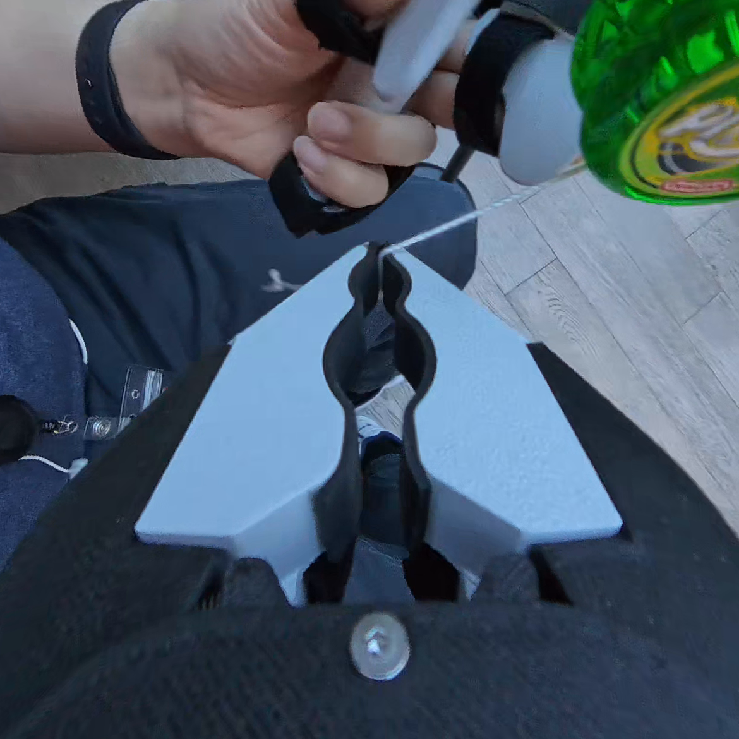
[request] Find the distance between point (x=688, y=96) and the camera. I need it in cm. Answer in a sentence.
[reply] Relative to the camera, point (x=688, y=96) sits at a depth of 7.1 cm.
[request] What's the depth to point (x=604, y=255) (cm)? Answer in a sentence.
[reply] Point (x=604, y=255) appears at a camera distance of 114.6 cm.
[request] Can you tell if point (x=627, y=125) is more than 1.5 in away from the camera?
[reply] yep
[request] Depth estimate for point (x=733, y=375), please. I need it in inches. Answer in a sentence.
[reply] Point (x=733, y=375) is at a depth of 46.7 in.
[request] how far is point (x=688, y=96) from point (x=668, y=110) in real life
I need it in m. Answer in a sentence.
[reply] A straight line from point (x=668, y=110) to point (x=688, y=96) would be 0.003 m long.
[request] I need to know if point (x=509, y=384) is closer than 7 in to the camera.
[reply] yep
